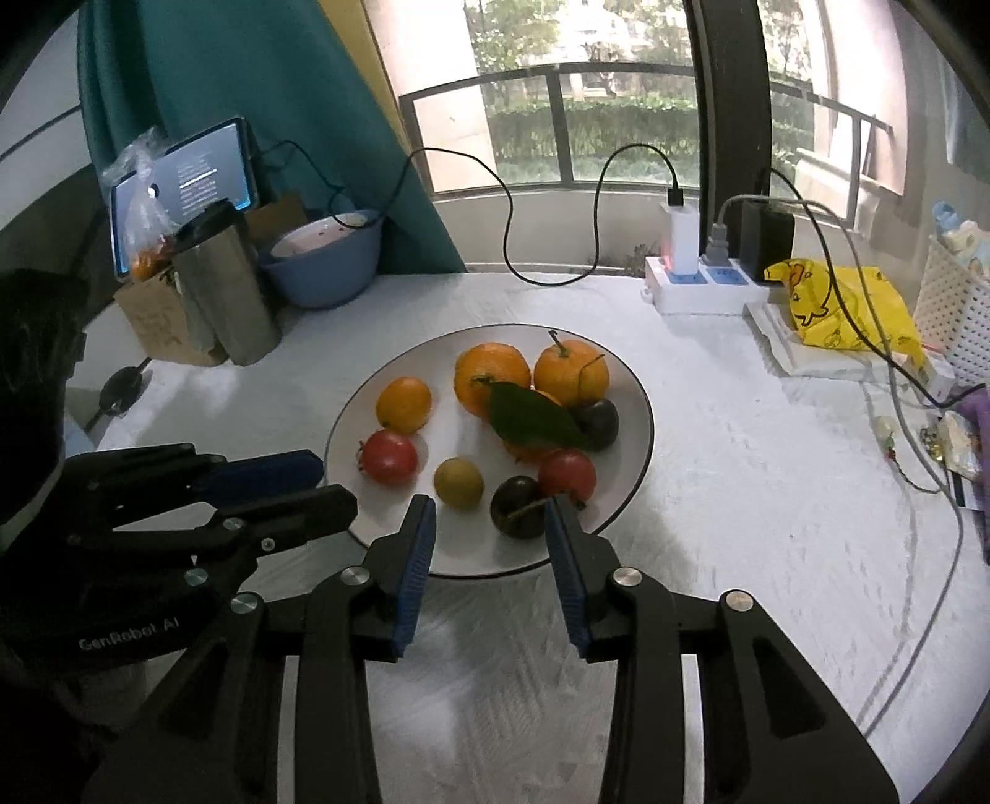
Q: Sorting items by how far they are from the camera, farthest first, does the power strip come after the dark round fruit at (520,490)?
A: no
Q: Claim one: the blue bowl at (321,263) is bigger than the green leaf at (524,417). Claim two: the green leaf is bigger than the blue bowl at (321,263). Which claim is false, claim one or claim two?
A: claim two
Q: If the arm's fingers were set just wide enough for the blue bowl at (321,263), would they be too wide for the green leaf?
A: yes
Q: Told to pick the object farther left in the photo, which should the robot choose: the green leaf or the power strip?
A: the green leaf
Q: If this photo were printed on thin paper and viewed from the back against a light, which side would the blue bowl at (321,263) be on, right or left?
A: right
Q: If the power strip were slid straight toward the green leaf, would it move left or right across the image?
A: left
